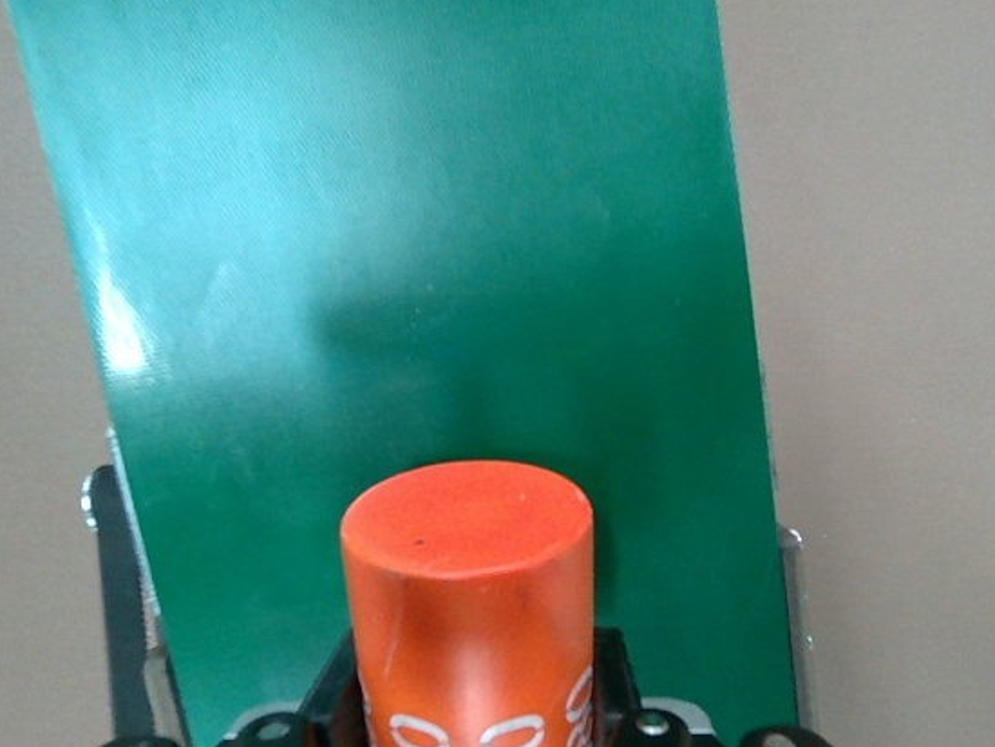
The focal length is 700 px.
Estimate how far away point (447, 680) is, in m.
0.114
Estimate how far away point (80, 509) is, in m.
0.228
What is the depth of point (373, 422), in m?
0.162
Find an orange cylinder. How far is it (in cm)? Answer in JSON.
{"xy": [469, 592], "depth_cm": 10.9}
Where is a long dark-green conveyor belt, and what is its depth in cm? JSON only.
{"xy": [398, 230], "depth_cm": 15.7}
